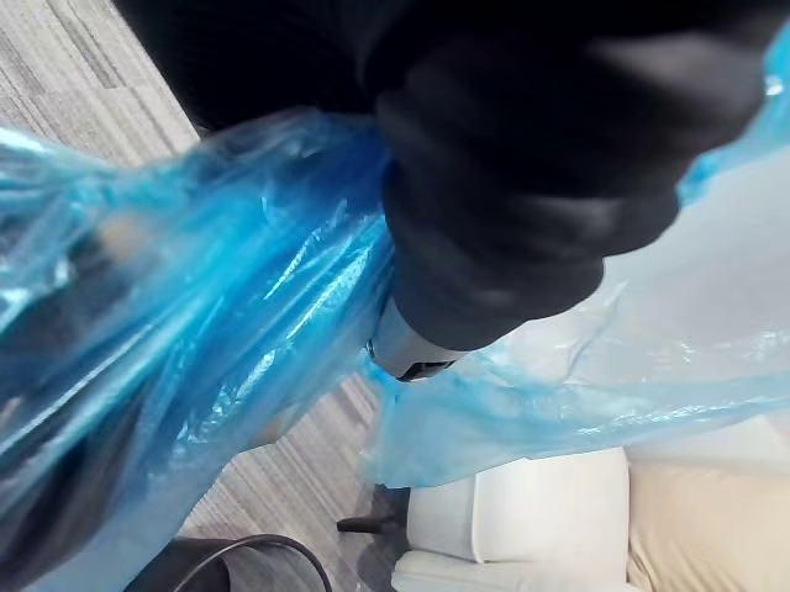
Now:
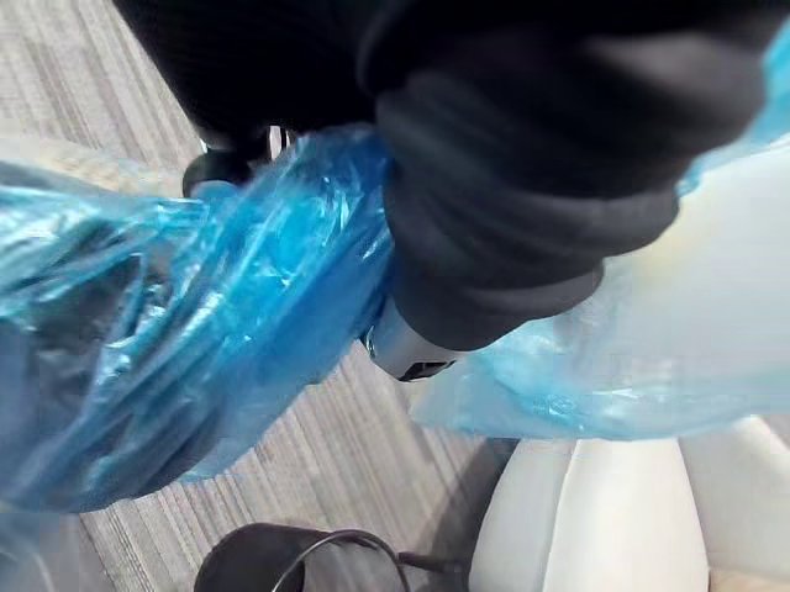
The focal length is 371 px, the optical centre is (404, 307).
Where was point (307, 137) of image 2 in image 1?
moved
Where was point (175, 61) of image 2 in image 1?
on the gripper
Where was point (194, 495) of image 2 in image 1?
hidden
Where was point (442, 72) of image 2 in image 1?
on the gripper
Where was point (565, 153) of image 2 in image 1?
on the gripper
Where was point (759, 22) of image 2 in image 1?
on the gripper
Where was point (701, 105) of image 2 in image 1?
on the gripper
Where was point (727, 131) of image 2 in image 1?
on the gripper
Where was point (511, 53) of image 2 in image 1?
on the gripper
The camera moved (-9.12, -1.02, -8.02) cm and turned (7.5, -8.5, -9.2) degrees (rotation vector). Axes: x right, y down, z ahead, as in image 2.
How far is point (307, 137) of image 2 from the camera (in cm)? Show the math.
Same point in image 1: it moved, so can't triangulate
Depth: about 8.4 cm
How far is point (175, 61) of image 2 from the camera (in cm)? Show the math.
Same point in image 1: it moves with the camera, so can't triangulate
Depth: about 7.3 cm
